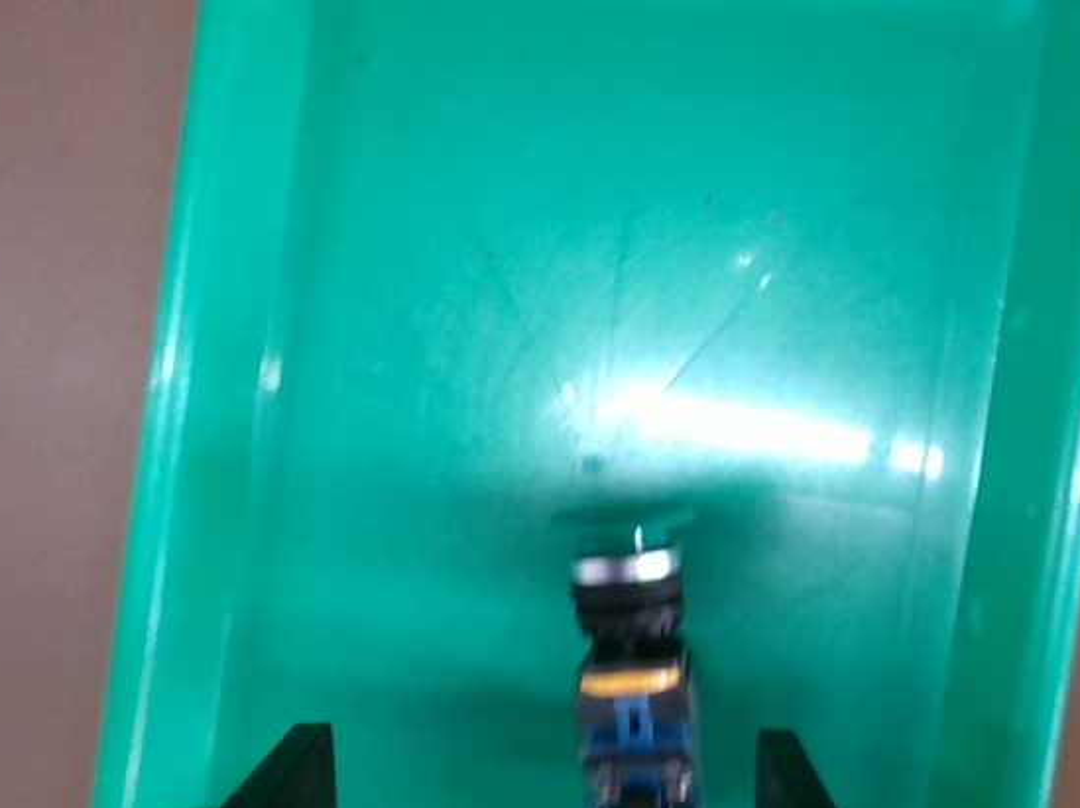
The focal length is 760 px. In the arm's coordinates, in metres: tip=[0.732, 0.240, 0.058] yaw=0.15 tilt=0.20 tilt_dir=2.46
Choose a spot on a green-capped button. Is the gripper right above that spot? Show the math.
Green-capped button: pixel (636, 679)
Spot straight below the gripper: (571, 720)
Error right in the image ≈ 0.016 m
Error up in the image ≈ 0.011 m
Image right, in the arm's axes = (cos(yaw), sin(yaw)) = (cos(0.15), sin(0.15)) = (0.989, 0.149)
Image up, in the arm's axes = (-sin(yaw), cos(yaw)) = (-0.149, 0.989)
Move = error right × image right + error up × image up = 0.016 × (0.989, 0.149) + 0.011 × (-0.149, 0.989) = (0.014, 0.013) m
Target = tip + move = (0.732, 0.240) + (0.014, 0.013) = (0.746, 0.253) m
Length of the move = √(0.014² + 0.013²) = 0.019 m
Lined up (within 0.02 m)? 0.019 < 0.02, so yes
